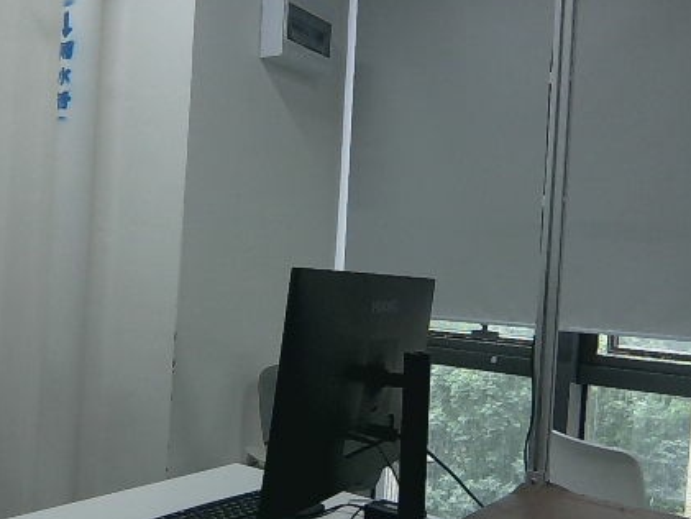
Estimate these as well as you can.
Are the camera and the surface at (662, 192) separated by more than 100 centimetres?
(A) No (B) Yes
B
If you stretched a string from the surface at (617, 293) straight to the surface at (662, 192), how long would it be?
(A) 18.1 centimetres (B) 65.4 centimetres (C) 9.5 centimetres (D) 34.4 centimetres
D
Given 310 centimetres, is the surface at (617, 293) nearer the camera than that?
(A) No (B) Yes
B
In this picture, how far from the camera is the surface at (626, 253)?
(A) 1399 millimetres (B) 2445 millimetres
B
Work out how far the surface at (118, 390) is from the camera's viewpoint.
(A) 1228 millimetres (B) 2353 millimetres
B
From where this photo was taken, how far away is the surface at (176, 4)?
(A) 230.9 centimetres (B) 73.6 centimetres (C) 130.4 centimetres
A
